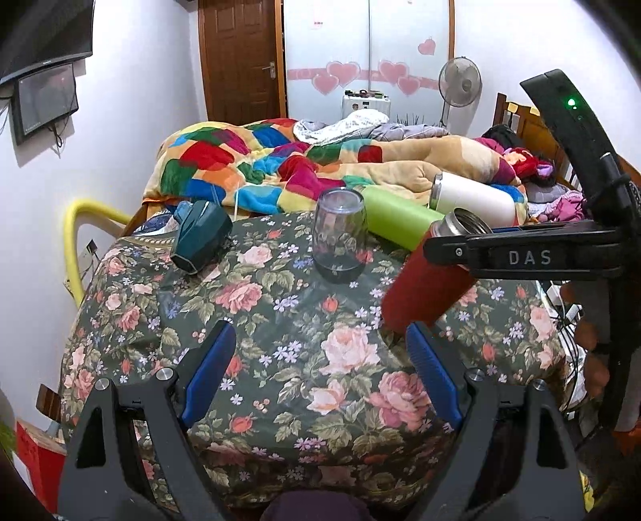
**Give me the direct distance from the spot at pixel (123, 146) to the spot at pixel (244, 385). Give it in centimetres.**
171.5

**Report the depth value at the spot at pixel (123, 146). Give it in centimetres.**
108.0

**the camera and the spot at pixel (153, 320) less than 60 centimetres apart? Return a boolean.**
true

